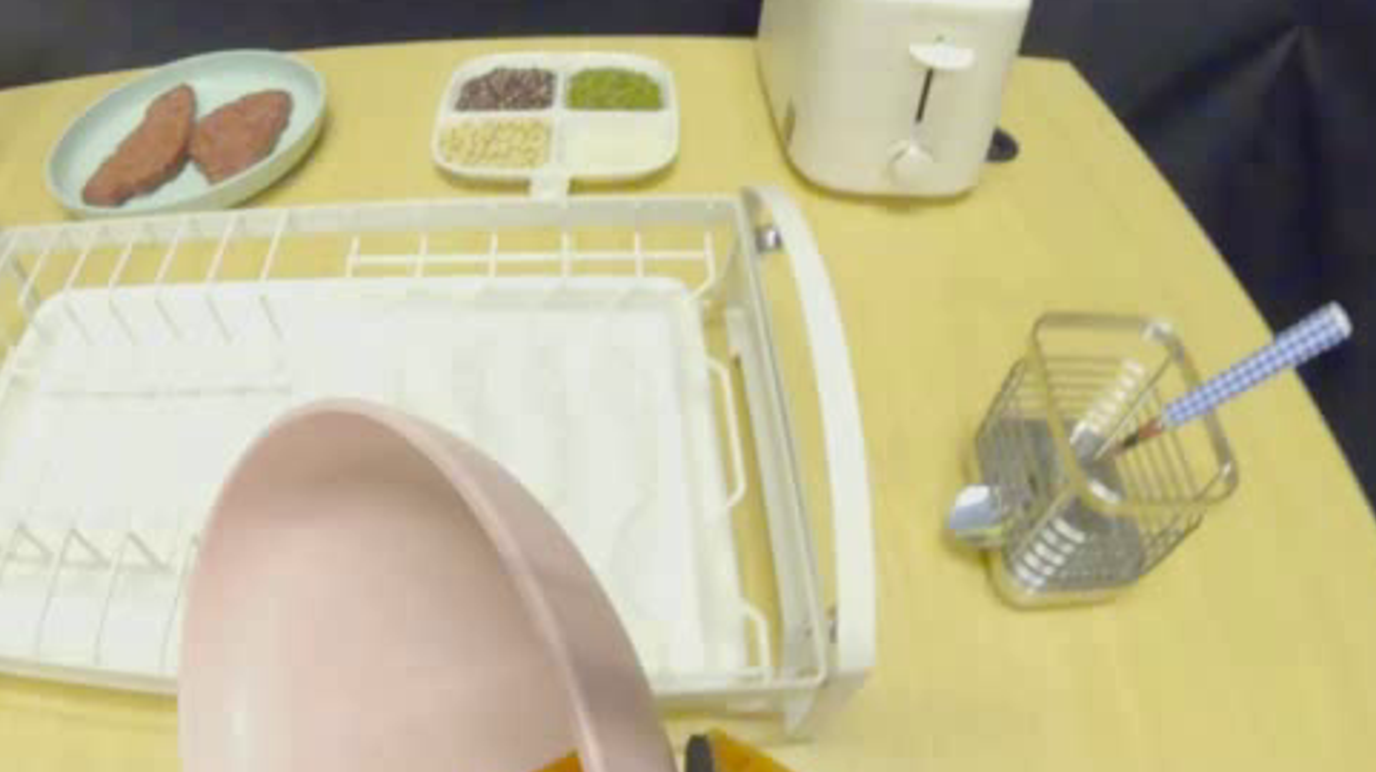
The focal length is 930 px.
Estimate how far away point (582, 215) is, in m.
0.452
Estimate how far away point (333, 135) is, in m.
0.603
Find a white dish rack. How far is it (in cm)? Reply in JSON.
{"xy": [115, 427], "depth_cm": 40.2}
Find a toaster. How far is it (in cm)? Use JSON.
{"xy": [891, 41], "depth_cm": 46.0}
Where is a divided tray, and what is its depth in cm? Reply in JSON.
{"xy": [556, 115], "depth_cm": 60.3}
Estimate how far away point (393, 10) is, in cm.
70.2
